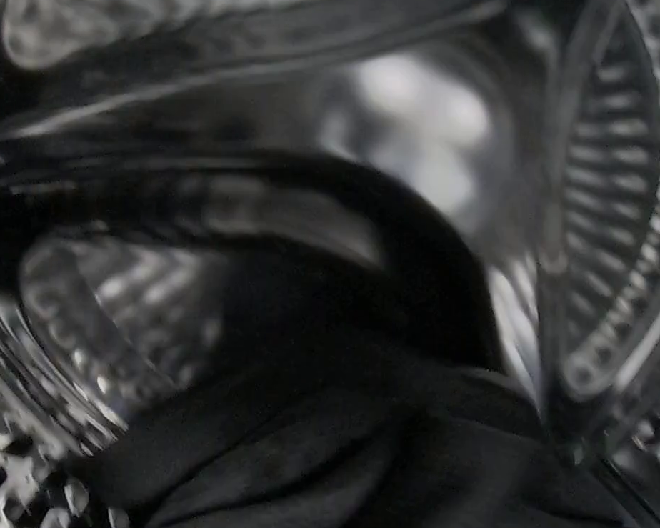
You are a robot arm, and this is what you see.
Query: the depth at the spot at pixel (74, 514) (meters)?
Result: 0.147 meters
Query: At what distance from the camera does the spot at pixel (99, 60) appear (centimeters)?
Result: 13.7 centimeters
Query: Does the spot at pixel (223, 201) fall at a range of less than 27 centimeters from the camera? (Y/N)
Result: Y
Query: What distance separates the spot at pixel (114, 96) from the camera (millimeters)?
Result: 141 millimeters
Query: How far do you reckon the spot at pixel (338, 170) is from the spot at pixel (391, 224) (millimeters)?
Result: 30 millimeters
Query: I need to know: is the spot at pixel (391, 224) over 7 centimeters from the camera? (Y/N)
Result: Y
